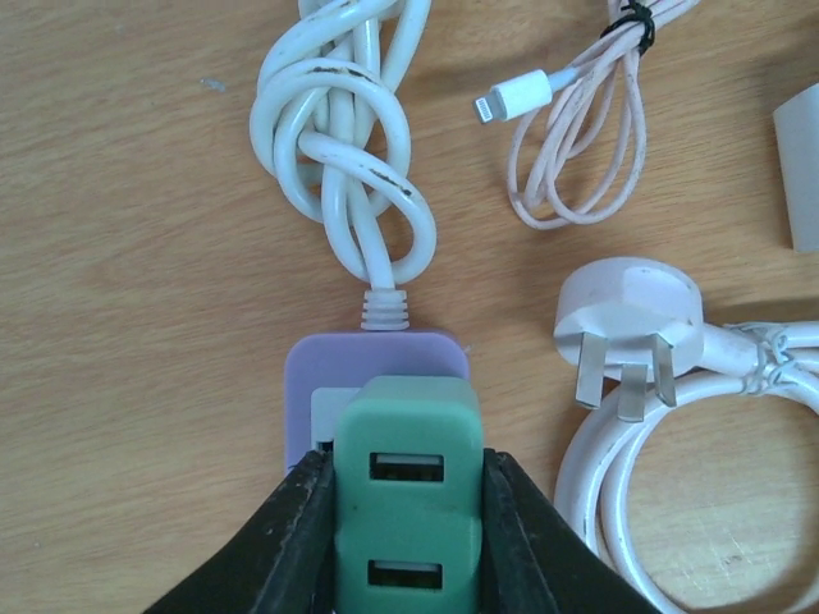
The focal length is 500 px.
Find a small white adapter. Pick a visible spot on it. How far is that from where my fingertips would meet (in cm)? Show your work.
Where the fingertips would meet: at (408, 480), depth ≈ 9.5 cm
Small white adapter: at (797, 115), depth ≈ 13.4 cm
Forward = object depth − fingertip depth = 13.4 − 9.5 = 3.9 cm
Right of the fingertips ≈ 10.5 cm
Down from the fingertips ≈ -8.4 cm
Straight-line distance = √(forward² + right² + down²) = √(3.9² + 10.5² + (-8.4)²) = 14.0 cm
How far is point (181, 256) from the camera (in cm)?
17.0
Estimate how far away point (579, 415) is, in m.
0.153
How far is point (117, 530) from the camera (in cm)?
16.9
